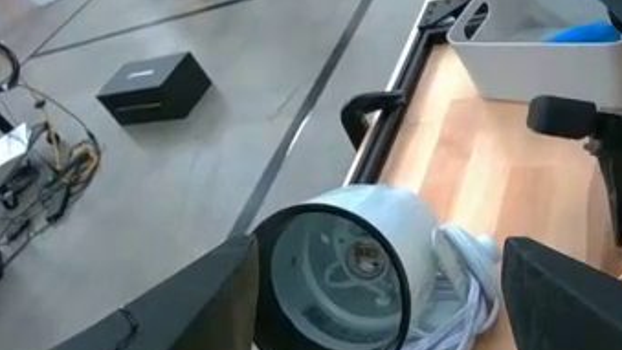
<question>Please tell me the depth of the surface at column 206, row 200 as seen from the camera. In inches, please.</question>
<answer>90.8 in</answer>
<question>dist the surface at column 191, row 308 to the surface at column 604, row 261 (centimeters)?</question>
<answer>44.2 cm</answer>
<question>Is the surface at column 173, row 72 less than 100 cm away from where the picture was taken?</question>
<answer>nope</answer>
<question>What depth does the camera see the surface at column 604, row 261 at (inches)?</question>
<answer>17.5 in</answer>
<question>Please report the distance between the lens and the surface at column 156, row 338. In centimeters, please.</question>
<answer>6.8 cm</answer>
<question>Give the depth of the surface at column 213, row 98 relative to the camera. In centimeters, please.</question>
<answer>287.9 cm</answer>
